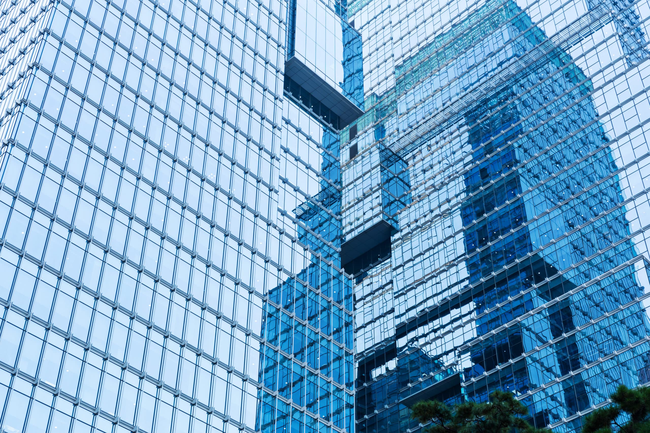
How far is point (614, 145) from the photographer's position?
233ft

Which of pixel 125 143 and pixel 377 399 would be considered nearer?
pixel 125 143

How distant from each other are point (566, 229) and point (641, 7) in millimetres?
22747

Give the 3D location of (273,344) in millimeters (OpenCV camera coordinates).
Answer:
(-3211, 7983, 57781)

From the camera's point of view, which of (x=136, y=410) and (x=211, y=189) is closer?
(x=136, y=410)

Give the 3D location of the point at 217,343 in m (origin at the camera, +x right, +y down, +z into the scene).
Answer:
(-6.30, 7.47, 54.62)

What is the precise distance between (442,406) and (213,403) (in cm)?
2292

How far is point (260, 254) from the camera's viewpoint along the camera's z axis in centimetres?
6175

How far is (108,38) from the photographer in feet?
208

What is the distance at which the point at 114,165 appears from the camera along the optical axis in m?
56.8

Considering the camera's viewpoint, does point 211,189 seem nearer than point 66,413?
No

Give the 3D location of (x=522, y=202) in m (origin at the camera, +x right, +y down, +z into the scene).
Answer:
(15.64, -1.09, 73.69)

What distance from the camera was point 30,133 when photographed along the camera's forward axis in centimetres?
5331

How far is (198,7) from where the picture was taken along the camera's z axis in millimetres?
72000

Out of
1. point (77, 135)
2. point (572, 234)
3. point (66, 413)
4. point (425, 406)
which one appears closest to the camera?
point (425, 406)

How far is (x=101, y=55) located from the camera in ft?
202

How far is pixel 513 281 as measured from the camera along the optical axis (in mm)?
70688

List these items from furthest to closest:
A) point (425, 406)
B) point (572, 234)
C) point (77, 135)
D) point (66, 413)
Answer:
point (572, 234) → point (77, 135) → point (66, 413) → point (425, 406)

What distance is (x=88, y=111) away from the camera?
57.9m

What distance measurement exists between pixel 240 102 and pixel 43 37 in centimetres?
1574

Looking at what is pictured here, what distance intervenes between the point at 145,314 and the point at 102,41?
2093cm

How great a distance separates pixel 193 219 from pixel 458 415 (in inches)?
1245

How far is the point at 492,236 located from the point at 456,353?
1020cm
